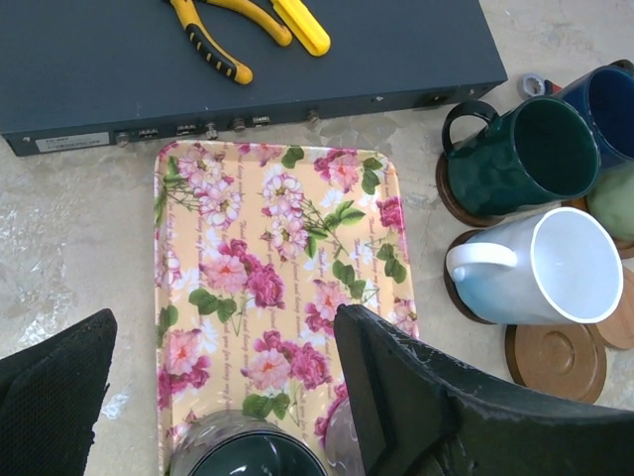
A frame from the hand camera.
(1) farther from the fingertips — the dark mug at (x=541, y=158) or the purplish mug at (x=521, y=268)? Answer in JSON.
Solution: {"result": "dark mug"}
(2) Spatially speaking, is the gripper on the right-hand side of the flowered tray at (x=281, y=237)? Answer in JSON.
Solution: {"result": false}
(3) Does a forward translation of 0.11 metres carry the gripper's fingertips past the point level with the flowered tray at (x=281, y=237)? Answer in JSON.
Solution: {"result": false}
